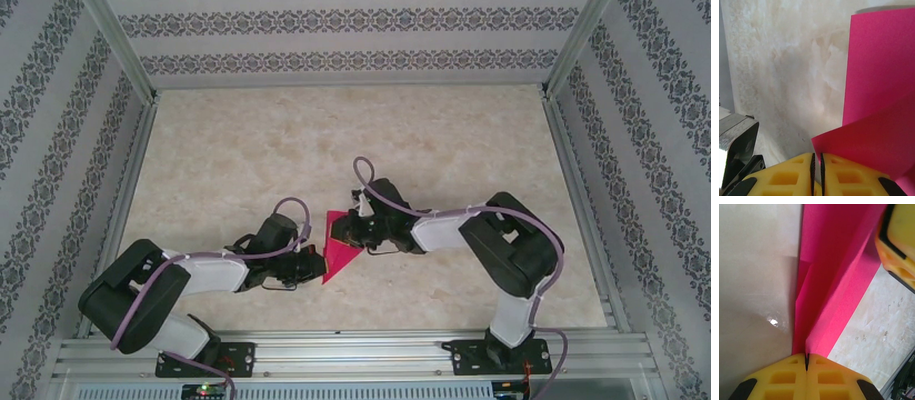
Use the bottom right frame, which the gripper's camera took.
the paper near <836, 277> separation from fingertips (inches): 2.0
